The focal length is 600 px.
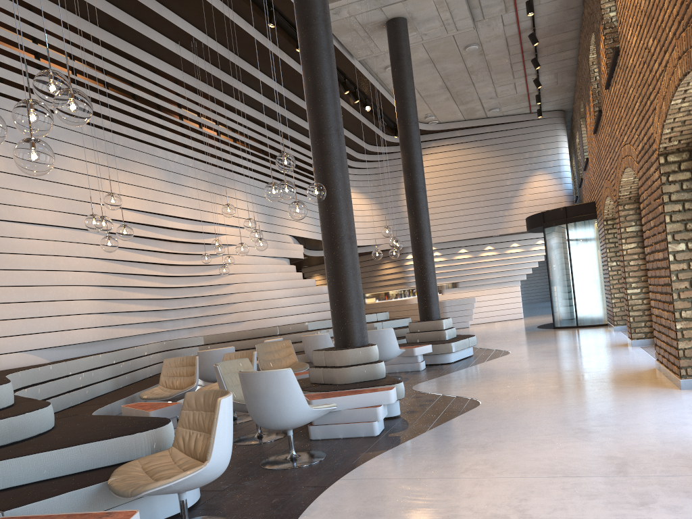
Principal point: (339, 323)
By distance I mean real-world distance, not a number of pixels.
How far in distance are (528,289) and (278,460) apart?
31.6 meters

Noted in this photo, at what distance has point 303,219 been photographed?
14405 millimetres

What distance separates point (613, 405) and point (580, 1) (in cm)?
883

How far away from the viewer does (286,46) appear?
10821mm

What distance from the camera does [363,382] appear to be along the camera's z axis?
6.16 m

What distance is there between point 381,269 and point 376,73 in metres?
7.65

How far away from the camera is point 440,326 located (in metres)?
10.3

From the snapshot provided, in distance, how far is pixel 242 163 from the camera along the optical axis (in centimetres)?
1179

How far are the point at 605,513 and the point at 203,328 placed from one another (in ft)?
29.3

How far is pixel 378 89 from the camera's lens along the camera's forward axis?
1361 cm

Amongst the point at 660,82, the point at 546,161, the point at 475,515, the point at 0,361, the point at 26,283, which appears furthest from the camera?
the point at 546,161

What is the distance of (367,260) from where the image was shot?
2008cm

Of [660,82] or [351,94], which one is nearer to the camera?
[660,82]

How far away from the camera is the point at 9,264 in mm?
6488

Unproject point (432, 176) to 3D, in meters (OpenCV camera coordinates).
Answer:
(2.84, -4.50, 18.19)

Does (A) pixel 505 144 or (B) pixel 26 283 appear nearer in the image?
(B) pixel 26 283

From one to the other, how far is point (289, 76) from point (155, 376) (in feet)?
21.0

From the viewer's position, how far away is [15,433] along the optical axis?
373 centimetres

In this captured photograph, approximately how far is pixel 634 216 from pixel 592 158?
4131mm

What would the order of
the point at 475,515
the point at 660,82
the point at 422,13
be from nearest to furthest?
the point at 475,515, the point at 660,82, the point at 422,13

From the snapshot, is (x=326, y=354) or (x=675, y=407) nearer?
(x=675, y=407)

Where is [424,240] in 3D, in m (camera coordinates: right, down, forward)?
(1.49, -1.46, 10.46)

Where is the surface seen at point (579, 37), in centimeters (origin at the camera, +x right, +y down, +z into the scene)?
(504, -601, 1249)
